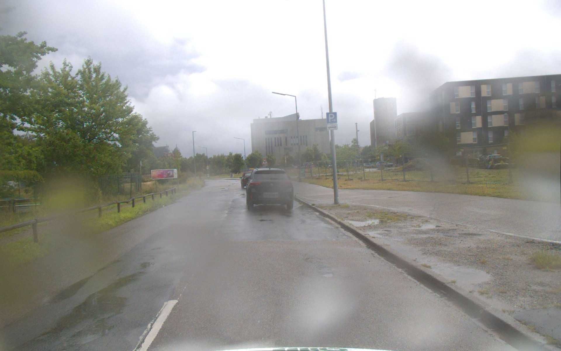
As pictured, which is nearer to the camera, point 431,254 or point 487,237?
point 431,254

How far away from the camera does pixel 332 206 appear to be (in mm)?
16530

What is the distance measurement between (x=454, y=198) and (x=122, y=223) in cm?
1087

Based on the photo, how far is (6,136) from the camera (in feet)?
67.3

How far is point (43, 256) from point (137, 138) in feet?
114

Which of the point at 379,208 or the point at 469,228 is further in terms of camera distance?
the point at 379,208

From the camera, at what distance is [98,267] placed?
304 inches

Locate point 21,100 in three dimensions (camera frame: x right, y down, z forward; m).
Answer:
(-9.47, -2.47, 16.96)

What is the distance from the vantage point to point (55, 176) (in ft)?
80.9

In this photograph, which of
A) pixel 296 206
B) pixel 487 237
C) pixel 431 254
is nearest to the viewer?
pixel 431 254

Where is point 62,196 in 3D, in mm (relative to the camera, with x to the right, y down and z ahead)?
(-11070, 1117, 23478)

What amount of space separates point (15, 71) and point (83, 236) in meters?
9.46

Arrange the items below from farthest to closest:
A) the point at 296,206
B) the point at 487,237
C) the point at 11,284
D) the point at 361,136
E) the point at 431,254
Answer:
the point at 361,136, the point at 296,206, the point at 487,237, the point at 11,284, the point at 431,254

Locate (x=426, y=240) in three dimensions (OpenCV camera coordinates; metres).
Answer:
(2.66, 1.22, 8.89)

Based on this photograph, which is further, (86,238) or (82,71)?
(82,71)

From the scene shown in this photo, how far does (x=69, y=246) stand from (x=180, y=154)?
6754 cm

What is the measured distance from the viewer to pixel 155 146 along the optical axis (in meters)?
44.2

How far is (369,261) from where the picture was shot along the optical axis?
7.77 metres

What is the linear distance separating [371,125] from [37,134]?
23367 millimetres

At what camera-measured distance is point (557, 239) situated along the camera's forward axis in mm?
7822

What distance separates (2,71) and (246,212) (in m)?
10.3

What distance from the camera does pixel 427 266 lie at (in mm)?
6799

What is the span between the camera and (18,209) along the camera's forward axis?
15.7 metres
